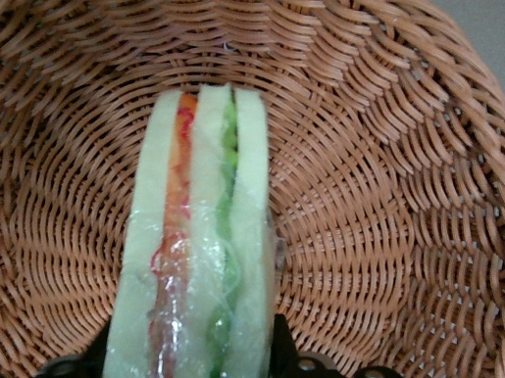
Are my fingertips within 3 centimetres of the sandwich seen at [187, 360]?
no

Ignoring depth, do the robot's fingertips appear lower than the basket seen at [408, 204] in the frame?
yes

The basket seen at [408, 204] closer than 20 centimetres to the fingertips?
yes

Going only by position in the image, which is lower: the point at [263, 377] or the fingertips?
the point at [263, 377]

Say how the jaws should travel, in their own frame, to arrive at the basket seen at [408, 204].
9.2 centimetres to the right; 4.9 centimetres up; 2.9 centimetres forward

